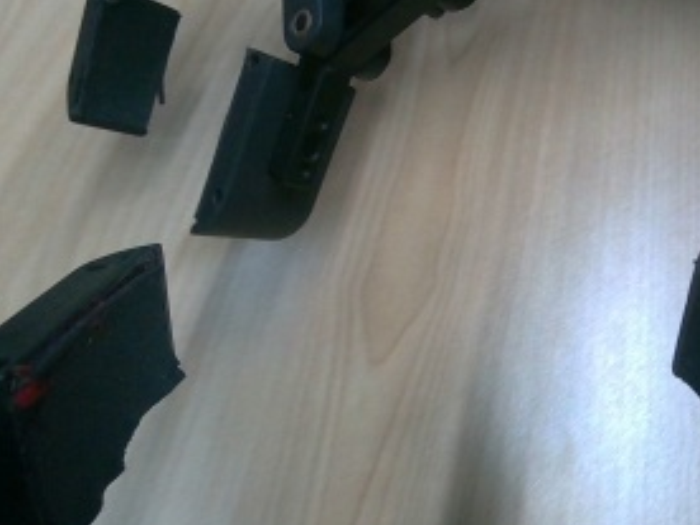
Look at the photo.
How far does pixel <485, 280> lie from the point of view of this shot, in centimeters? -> Estimated at 18.0 centimeters.
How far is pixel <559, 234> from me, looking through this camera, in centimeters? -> That's 18.4 centimeters.
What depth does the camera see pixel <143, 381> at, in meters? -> 0.076 meters, roughly.
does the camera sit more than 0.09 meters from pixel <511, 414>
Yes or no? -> Yes.
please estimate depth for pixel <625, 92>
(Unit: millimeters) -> The depth is 208 millimeters.
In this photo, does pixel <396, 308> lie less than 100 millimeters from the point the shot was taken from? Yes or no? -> No.
